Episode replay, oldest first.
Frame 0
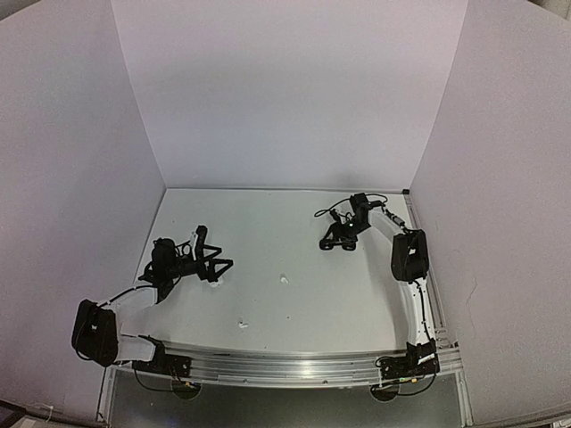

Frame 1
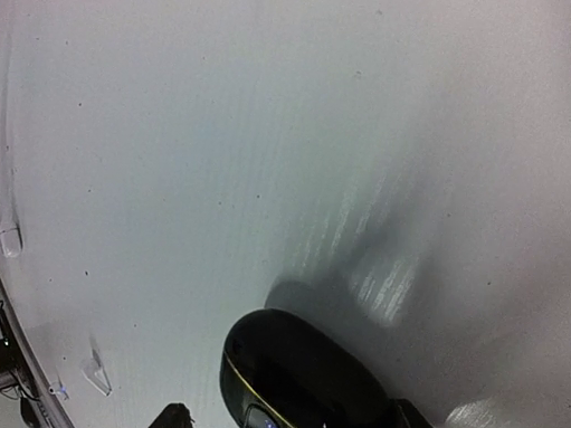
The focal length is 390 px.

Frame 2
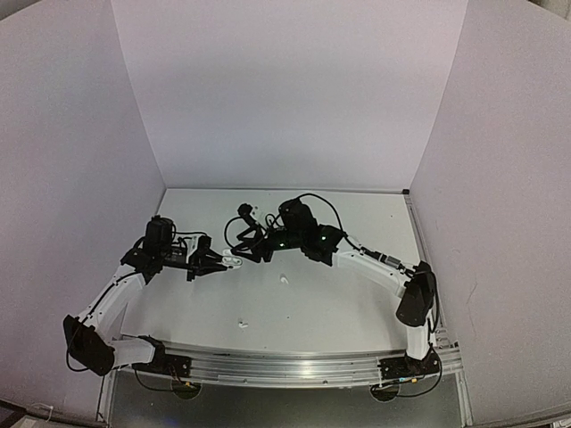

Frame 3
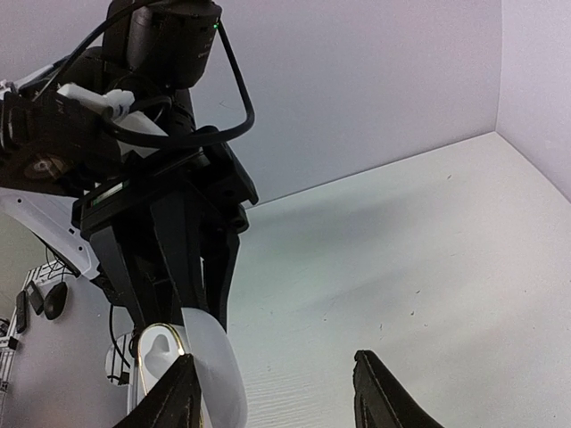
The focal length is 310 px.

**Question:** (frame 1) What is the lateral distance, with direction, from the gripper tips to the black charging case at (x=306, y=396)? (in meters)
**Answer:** 0.004 to the right

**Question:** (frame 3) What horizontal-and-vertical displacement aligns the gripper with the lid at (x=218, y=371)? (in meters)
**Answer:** 0.020 to the left and 0.001 down

